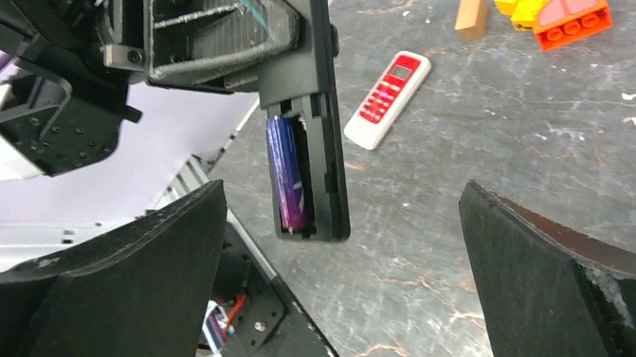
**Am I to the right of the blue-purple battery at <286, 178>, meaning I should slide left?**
yep

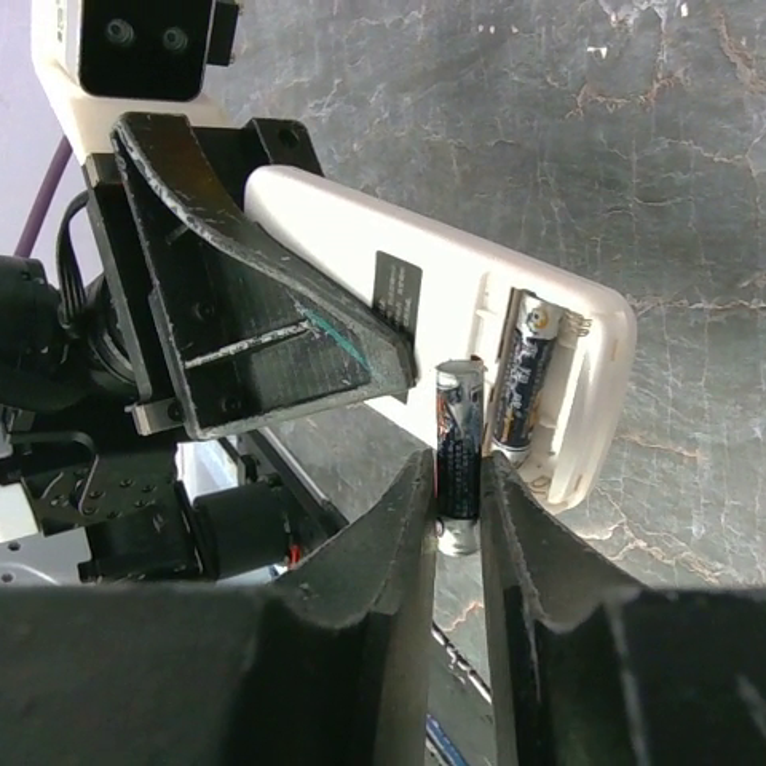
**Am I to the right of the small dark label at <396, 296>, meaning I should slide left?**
yep

